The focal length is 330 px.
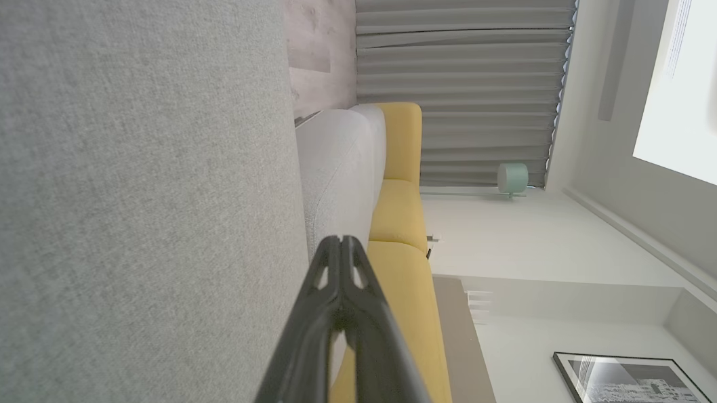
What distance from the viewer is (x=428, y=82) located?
3494mm

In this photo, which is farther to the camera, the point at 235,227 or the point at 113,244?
the point at 235,227

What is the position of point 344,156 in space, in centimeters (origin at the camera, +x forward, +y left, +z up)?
(95.0, 4.1, 12.7)

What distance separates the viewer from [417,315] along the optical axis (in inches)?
47.46

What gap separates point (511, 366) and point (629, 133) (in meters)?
2.279

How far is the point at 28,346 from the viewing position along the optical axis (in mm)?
92

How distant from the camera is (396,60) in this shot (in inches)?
136.28

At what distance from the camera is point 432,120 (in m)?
3.608

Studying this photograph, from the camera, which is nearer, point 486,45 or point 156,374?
point 156,374

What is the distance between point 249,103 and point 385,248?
4.928ft

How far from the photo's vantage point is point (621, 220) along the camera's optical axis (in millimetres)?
2751

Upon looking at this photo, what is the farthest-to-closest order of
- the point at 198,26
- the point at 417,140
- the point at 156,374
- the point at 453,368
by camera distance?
the point at 417,140 → the point at 453,368 → the point at 198,26 → the point at 156,374

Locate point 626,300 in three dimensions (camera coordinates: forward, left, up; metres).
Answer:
(1.950, -1.570, -0.580)

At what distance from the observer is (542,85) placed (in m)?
3.392

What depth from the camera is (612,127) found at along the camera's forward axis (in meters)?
3.008

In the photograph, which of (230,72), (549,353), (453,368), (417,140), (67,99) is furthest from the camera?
(417,140)

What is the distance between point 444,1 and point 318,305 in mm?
3804

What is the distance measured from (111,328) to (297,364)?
109mm

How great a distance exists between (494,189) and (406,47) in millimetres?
1759

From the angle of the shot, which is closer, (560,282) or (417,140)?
(560,282)

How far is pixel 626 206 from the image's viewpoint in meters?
2.769

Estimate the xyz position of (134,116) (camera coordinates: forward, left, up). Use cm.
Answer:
(13.5, 9.5, 3.6)

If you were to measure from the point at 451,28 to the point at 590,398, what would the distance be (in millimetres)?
3167
